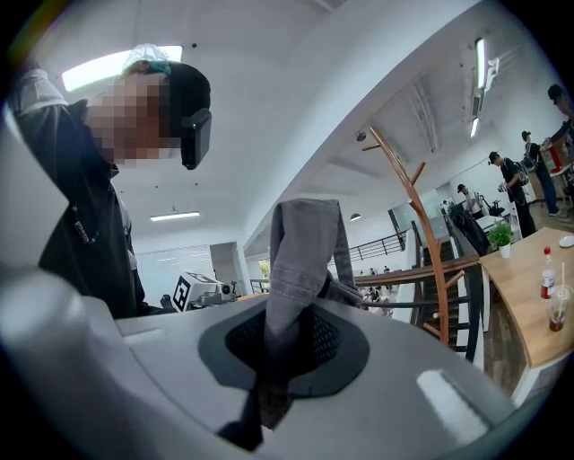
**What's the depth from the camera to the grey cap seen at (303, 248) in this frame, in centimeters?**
8.6

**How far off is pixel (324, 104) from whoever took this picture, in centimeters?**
100.3

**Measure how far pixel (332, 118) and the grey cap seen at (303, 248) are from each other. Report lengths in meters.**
1.318

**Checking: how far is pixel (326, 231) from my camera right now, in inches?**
3.7

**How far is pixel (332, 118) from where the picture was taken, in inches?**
36.5

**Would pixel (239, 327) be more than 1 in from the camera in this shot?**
yes

